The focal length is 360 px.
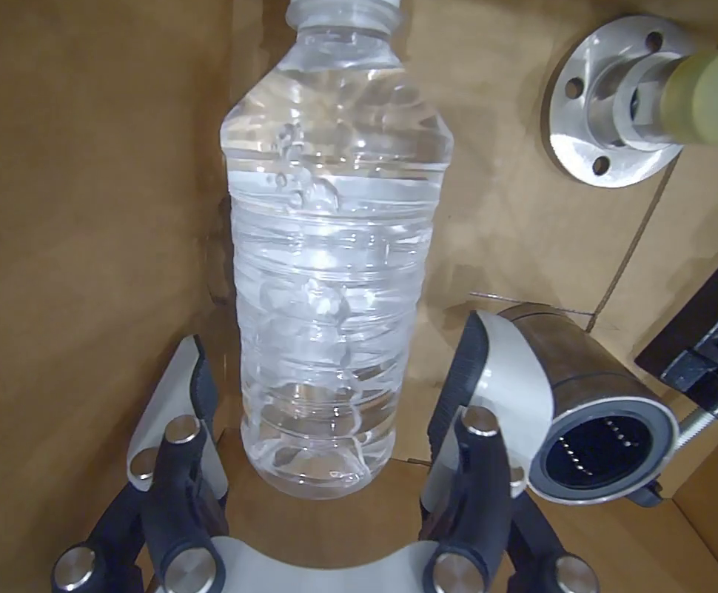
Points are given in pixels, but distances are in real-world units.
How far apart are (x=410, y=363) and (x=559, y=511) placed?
4.75 inches

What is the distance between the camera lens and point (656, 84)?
0.113m

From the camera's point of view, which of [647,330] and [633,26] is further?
[647,330]

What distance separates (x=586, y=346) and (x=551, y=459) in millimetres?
46

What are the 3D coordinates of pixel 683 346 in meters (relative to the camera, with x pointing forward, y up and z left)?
(0.171, -0.024, -0.150)

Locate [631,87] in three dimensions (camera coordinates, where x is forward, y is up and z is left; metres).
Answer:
(0.121, 0.068, -0.089)

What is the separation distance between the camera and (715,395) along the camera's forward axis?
16.9cm

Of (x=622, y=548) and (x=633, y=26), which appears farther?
(x=622, y=548)

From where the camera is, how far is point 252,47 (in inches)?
5.33

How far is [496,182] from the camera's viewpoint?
155 mm

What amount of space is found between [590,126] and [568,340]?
0.082 m

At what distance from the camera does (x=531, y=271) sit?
0.560 feet

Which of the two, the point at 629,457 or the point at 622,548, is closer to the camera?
the point at 629,457

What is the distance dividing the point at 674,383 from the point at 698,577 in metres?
0.108

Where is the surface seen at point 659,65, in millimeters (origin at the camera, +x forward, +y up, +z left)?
(115, 73, -95)

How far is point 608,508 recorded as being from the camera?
0.688ft

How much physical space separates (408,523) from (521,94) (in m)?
0.205

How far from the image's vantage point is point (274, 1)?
129 millimetres

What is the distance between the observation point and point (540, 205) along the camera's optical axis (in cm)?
15.9

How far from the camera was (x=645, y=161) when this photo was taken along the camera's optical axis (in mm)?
145

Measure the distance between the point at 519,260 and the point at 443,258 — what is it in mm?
35
